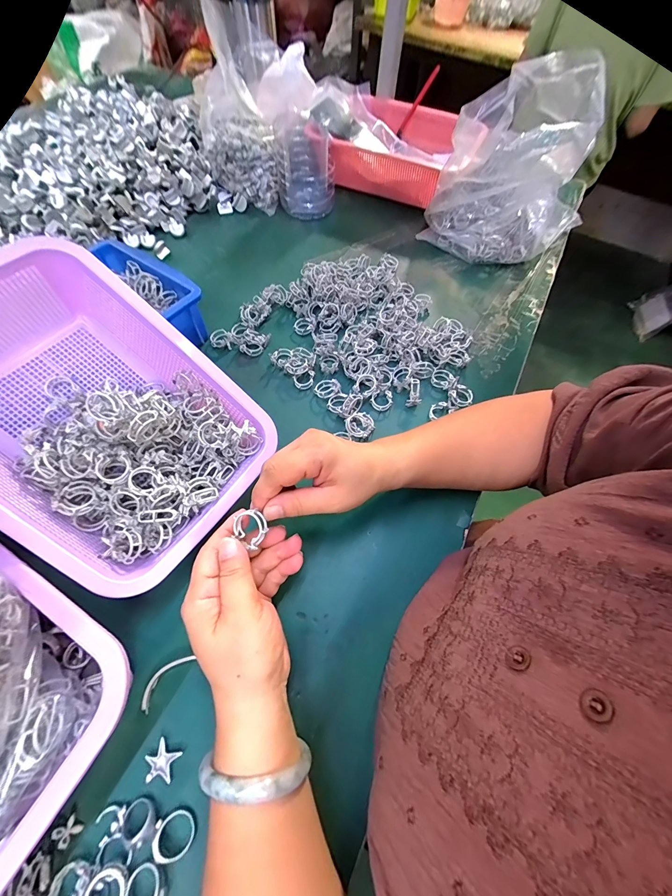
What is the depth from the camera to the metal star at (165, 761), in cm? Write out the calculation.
Edge pixels: (164, 737), (164, 782)
Actual span parallel to the image plane ≈ 3.3 cm
Span in pixels = 782 - 737 = 45 px
Focal length ≈ 320 px
Depth = focal length × actual span / span in pixels = 320 × 3.3 / 45 = 23.5 cm
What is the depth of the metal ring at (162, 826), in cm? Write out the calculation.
Edge pixels: (174, 810), (174, 863)
Actual span parallel to the image plane ≈ 3.6 cm
Span in pixels = 863 - 810 = 53 px
Depth = focal length × actual span / span in pixels = 320 × 3.6 / 53 = 21.7 cm
